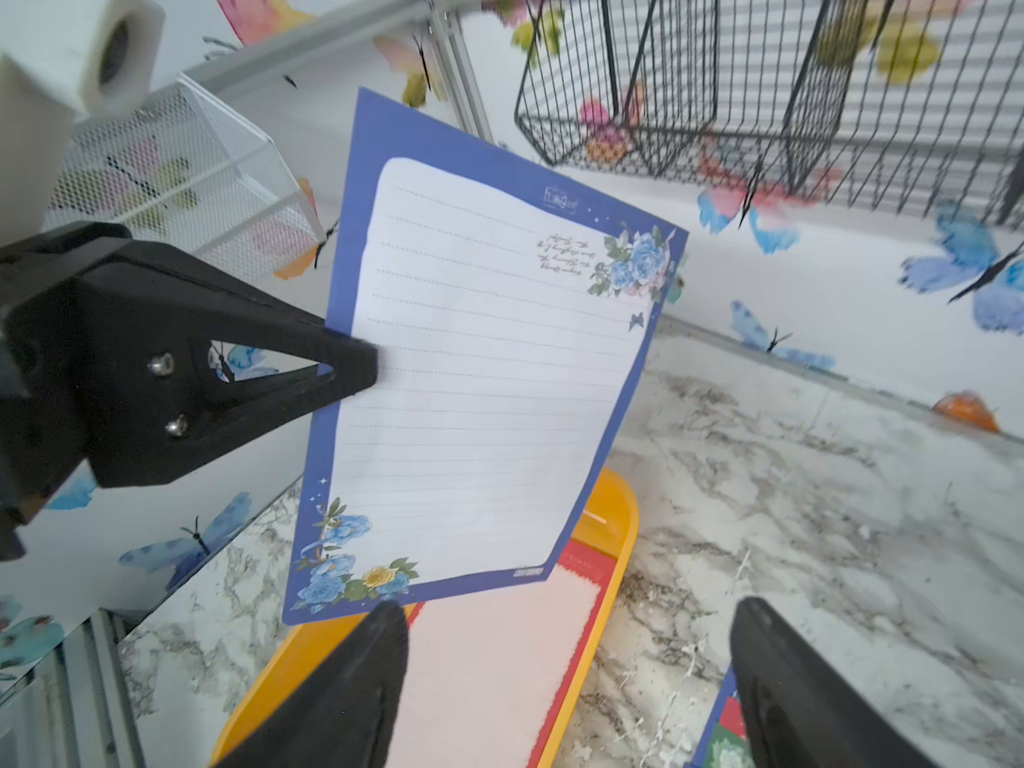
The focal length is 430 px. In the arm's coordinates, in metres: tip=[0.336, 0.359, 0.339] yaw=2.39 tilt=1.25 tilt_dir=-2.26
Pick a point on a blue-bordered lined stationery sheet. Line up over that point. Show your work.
Blue-bordered lined stationery sheet: pixel (486, 372)
Spot straight below the gripper: below the image
Gap right in the image ≈ -0.034 m
Gap up in the image ≈ 0.095 m
Image right, in the arm's axes = (cos(yaw), sin(yaw)) = (cos(2.39), sin(2.39)) = (-0.731, 0.683)
Image up, in the arm's axes = (-sin(yaw), cos(yaw)) = (-0.683, -0.731)
Move = gap right × image right + gap up × image up = -0.034 × (-0.731, 0.683) + 0.095 × (-0.683, -0.731) = (-0.040, -0.093) m
New position = tip + move = (0.336, 0.359) + (-0.040, -0.093) = (0.296, 0.266) m
Length of the move = √((-0.040)² + (-0.093)²) = 0.101 m
Already lined up (within 0.02 m)? 0.101 ≥ 0.02, so no
